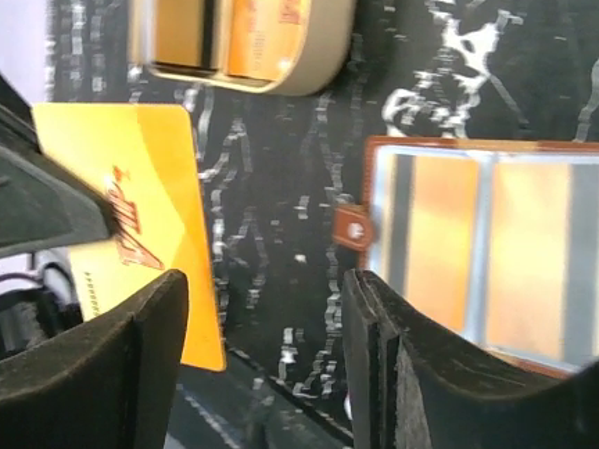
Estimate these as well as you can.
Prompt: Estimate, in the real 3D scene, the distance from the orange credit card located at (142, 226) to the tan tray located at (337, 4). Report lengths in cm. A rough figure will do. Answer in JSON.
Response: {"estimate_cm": 19}

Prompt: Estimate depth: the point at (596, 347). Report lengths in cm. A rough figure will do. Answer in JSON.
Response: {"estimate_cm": 23}

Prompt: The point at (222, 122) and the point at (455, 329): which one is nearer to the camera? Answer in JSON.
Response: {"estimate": "point at (455, 329)"}

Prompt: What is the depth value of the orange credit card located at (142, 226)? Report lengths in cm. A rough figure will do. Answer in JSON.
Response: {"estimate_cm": 16}

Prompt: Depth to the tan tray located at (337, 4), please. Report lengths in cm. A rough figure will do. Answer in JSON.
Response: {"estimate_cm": 30}

